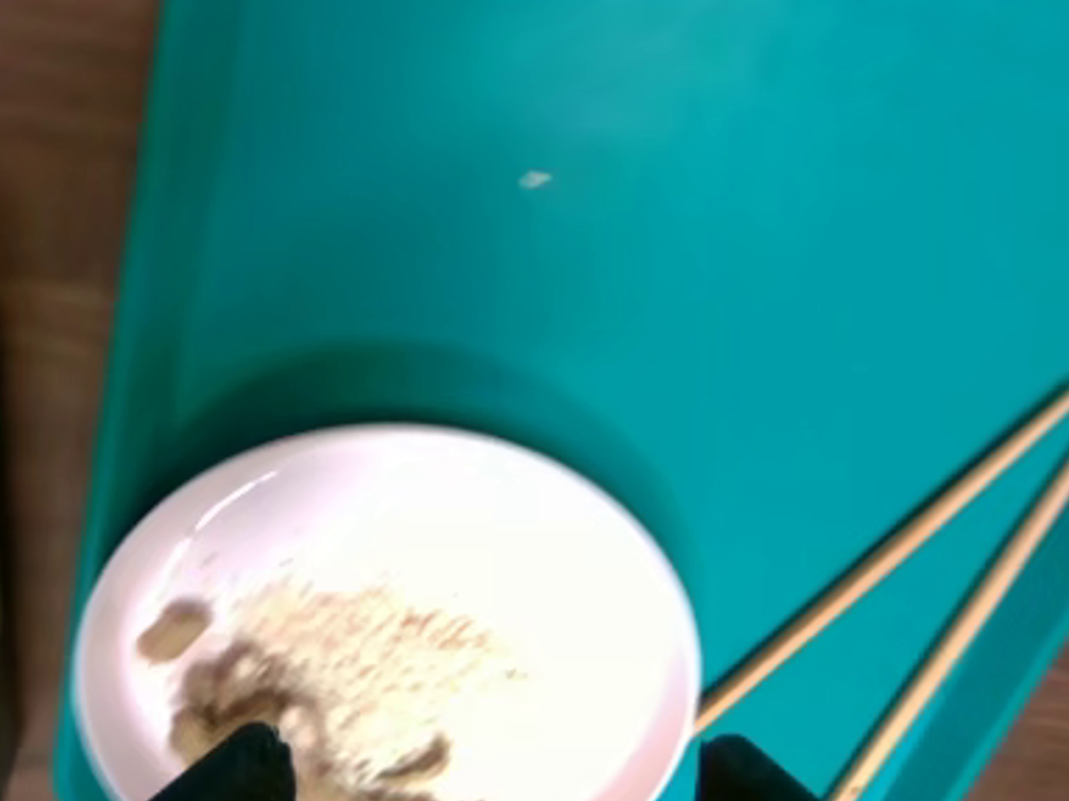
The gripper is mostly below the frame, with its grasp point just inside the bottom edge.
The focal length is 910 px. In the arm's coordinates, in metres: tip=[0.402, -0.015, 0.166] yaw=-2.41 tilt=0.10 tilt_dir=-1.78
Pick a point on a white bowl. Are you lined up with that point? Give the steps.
White bowl: pixel (422, 512)
Where the gripper would land: (443, 336)
Offset right in the picture ≈ -0.007 m
Offset up in the picture ≈ -0.050 m
Picture right, in the arm's axes = (cos(yaw), sin(yaw)) = (cos(-2.41), sin(-2.41)) = (-0.744, -0.668)
Picture up, in the arm's axes = (-sin(yaw), cos(yaw)) = (0.668, -0.744)
Move = offset right × picture right + offset up × picture up = -0.007 × (-0.744, -0.668) + (-0.050) × (0.668, -0.744) = (-0.028, 0.042) m
Goal = tip + move = (0.402, -0.015) + (-0.028, 0.042) = (0.374, 0.027) m
Length of the move = √((-0.028)² + 0.042²) = 0.050 m
Lined up (within 0.02 m)? 0.050 ≥ 0.02, so no
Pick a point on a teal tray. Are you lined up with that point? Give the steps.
Teal tray: pixel (858, 233)
Where the gripper would land: (443, 336)
Offset right in the picture ≈ 0.113 m
Offset up in the picture ≈ 0.029 m
Picture right, in the arm's axes = (cos(yaw), sin(yaw)) = (cos(-2.41), sin(-2.41)) = (-0.744, -0.668)
Picture up, in the arm's axes = (-sin(yaw), cos(yaw)) = (0.668, -0.744)
Move = offset right × picture right + offset up × picture up = 0.113 × (-0.744, -0.668) + 0.029 × (0.668, -0.744) = (-0.065, -0.097) m
Goal = tip + move = (0.402, -0.015) + (-0.065, -0.097) = (0.337, -0.112) m
Length of the move = √((-0.065)² + (-0.097)²) = 0.117 m
Lined up (within 0.02 m)? 0.117 ≥ 0.02, so no
